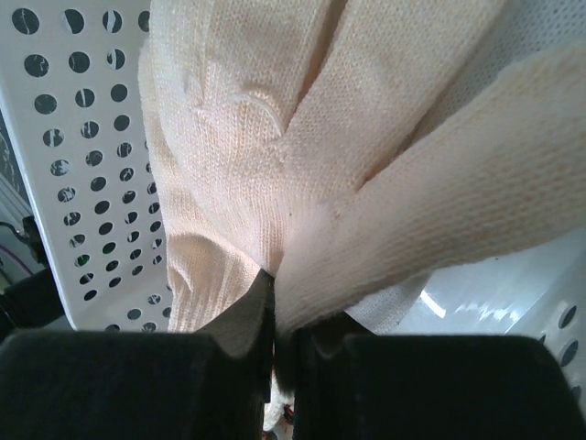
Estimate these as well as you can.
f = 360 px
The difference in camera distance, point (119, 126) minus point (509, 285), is 47 millimeters.
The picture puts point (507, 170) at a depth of 67 millimeters.
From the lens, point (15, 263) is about 562 millimeters away.
